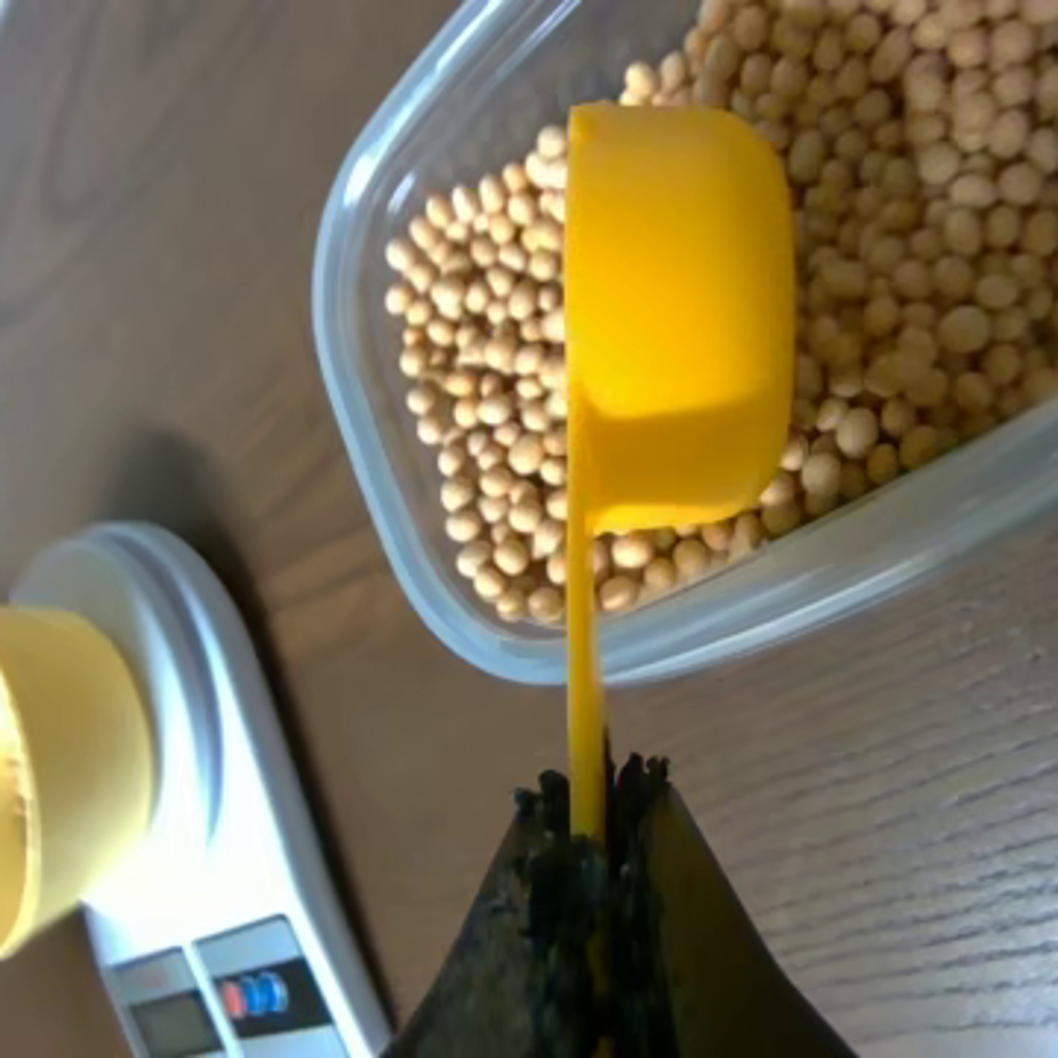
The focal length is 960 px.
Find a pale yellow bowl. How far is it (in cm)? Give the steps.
Position in the image: (16, 724)
Edges: (19, 609), (19, 947)
Apparent size = 947 - 609 = 338 px
True size ≈ 10.5 cm
Distance from the camera = focal length · true size / apparent size = 960 · 10.5 / 338 = 29.8 cm
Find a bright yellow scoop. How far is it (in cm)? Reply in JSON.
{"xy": [656, 483], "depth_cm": 12.5}
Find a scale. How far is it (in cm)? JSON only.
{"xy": [233, 971], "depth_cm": 33.4}
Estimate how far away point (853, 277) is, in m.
0.158
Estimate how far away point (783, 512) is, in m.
0.159
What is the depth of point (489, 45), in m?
0.168
